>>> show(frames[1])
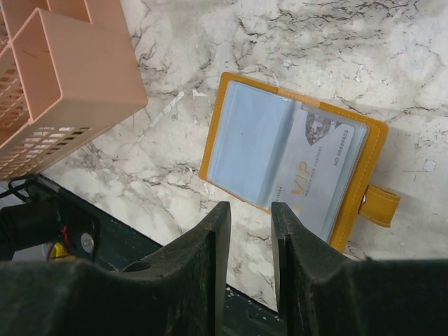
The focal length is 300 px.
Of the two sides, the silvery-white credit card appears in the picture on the right.
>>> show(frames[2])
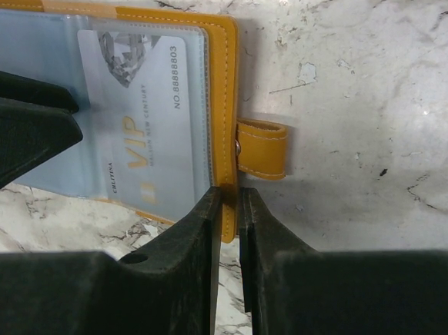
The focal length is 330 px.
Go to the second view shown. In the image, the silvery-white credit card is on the left.
